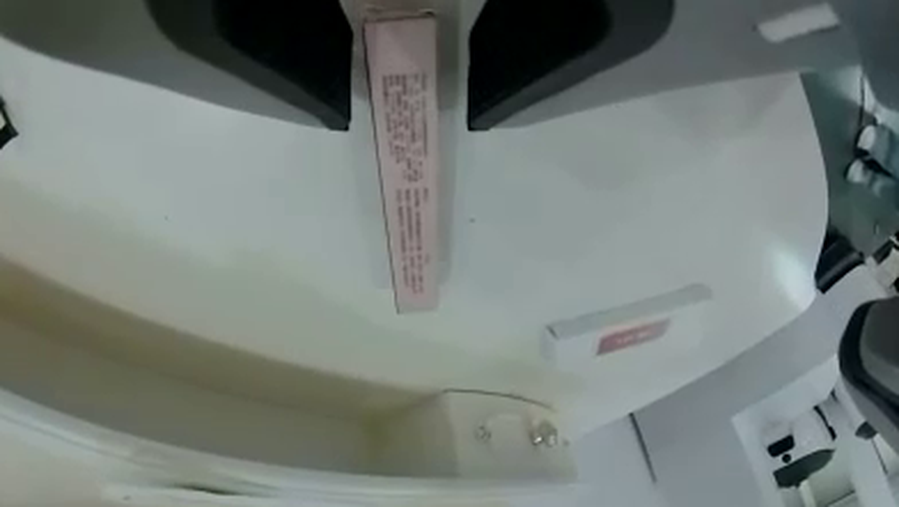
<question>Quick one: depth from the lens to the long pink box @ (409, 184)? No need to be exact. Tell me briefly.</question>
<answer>Roughly 5 inches.</answer>
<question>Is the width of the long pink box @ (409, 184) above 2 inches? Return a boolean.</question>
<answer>False</answer>
